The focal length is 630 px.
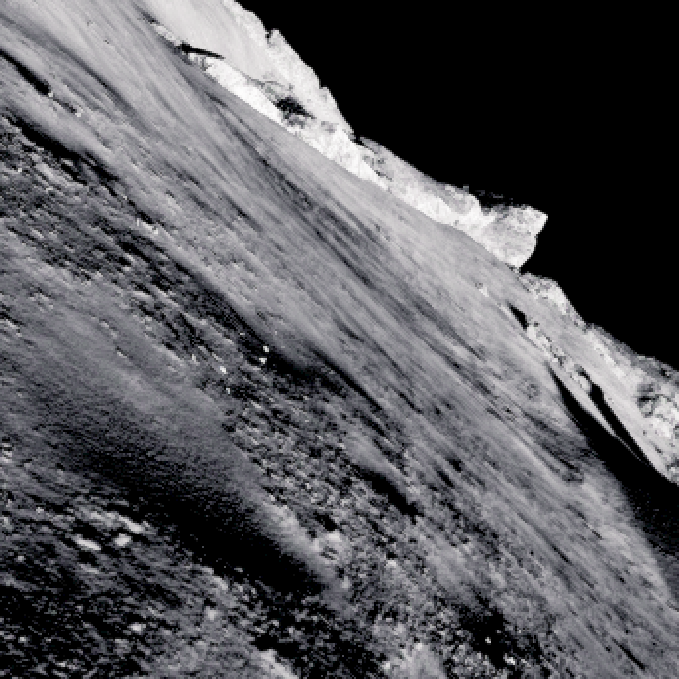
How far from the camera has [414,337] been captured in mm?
16624

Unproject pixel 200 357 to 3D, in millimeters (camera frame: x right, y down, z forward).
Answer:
(-758, 95, 3351)

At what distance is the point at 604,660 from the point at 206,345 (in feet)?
17.5

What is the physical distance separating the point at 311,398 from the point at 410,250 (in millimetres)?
27242

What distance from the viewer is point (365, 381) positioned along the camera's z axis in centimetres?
693

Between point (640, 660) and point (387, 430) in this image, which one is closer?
point (387, 430)

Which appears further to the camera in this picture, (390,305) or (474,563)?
(390,305)

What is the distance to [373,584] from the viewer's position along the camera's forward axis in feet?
9.73

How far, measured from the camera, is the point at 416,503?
481 centimetres

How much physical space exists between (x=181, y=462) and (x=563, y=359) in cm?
3938

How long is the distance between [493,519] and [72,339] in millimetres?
5933

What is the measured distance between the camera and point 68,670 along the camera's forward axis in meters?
1.25

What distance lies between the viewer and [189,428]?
2.57m

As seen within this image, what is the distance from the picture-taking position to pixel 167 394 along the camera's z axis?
8.69ft

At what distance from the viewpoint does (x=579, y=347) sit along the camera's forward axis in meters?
46.1

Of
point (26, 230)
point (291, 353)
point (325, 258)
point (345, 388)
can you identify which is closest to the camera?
point (26, 230)

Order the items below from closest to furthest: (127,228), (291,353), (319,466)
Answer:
(319,466), (127,228), (291,353)

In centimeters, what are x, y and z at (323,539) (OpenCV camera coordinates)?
(-8, 89, 286)

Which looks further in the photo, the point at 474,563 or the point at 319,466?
the point at 474,563

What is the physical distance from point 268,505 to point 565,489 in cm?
1682

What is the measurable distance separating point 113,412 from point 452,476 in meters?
5.43

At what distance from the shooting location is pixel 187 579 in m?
1.81

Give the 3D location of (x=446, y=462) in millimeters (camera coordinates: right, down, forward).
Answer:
(1173, 1397, 7472)
